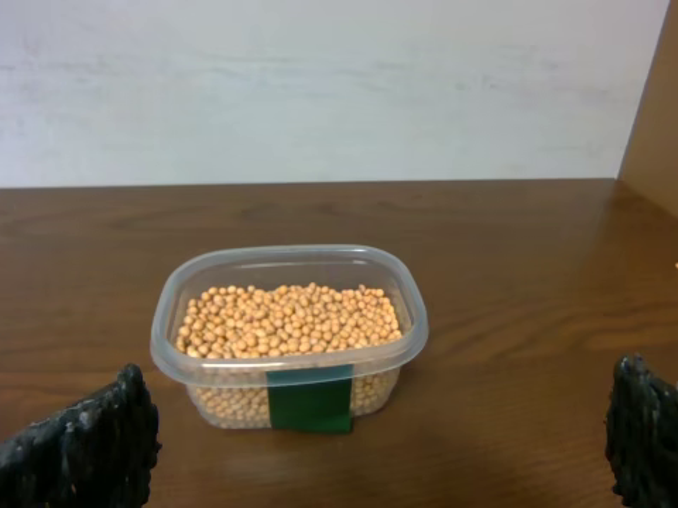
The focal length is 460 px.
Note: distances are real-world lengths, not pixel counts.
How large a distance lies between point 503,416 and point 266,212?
13.71 inches

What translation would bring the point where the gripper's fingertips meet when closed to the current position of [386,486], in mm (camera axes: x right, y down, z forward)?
(20, 95, 159)

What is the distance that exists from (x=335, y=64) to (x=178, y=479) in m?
0.458

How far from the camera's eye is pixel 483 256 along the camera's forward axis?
1.520ft

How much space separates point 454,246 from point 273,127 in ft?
0.879

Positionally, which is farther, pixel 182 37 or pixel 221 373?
pixel 182 37

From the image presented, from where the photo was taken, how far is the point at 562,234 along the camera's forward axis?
1.655 ft

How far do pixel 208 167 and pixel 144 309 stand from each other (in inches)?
10.00

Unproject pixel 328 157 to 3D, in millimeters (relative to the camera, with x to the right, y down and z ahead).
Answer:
(-12, -126, 600)

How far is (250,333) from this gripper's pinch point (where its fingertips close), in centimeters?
18.3

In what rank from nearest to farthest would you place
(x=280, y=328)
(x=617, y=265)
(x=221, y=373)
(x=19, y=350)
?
(x=221, y=373)
(x=280, y=328)
(x=19, y=350)
(x=617, y=265)

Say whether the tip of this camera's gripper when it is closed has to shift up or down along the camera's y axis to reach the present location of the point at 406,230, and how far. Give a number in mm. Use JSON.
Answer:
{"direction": "up", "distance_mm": 60}

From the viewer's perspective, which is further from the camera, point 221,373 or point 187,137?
point 187,137

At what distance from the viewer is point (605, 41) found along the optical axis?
564mm

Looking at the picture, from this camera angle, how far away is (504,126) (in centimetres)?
60.6

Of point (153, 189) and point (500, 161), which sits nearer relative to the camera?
point (153, 189)

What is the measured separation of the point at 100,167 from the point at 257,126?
19.5 centimetres

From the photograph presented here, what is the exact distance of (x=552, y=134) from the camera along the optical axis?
0.620m

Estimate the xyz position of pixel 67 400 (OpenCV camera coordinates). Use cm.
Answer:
(-17.5, 9.5, 30.9)

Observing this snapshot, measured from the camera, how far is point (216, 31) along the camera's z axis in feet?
1.679

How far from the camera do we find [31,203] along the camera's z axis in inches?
21.90

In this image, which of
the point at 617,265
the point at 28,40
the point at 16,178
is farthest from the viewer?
the point at 16,178

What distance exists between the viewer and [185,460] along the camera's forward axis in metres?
0.270

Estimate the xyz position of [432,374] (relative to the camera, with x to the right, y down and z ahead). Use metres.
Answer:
(0.068, 0.086, 0.323)

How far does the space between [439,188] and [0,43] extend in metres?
0.516

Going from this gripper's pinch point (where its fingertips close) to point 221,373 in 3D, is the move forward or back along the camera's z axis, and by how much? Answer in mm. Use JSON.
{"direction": "forward", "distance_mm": 144}

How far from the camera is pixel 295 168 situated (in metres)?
0.603
